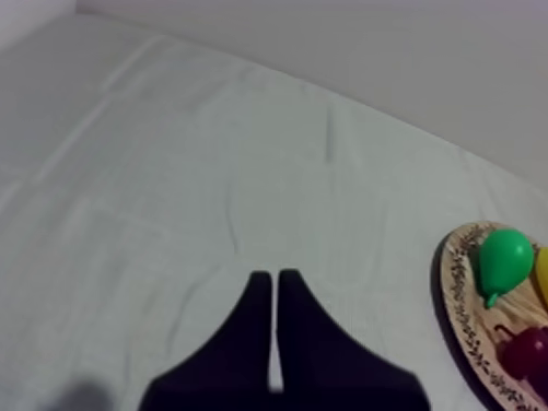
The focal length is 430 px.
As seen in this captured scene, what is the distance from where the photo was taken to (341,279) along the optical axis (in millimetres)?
390

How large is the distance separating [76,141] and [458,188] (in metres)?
0.51

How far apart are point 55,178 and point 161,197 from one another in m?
0.11

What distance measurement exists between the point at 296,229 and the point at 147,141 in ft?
0.62

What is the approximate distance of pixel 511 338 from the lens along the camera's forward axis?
0.37 metres

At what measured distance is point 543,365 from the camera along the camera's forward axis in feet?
1.04

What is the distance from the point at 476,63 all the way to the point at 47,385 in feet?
2.24

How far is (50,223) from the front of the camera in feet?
1.11

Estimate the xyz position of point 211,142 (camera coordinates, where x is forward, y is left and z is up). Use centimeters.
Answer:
(47.8, 7.1, 7.2)

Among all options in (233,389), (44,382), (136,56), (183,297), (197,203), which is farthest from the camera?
(136,56)

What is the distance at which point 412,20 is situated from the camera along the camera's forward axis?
57.0cm

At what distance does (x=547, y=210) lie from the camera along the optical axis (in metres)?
0.65

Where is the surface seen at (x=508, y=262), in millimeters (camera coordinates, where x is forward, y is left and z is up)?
(398, -249, -61)

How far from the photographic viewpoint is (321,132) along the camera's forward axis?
0.56 metres

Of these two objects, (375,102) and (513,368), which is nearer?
(513,368)

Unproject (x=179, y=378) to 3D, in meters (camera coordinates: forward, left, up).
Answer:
(0.069, 0.016, -0.031)

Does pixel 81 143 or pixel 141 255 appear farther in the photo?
pixel 81 143

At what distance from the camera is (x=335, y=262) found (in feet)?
1.32

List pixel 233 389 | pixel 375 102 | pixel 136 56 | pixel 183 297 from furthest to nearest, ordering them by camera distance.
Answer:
pixel 375 102
pixel 136 56
pixel 183 297
pixel 233 389

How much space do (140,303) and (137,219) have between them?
3.50 inches

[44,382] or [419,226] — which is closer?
[44,382]

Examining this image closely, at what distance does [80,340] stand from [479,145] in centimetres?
66.9

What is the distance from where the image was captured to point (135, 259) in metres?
0.34
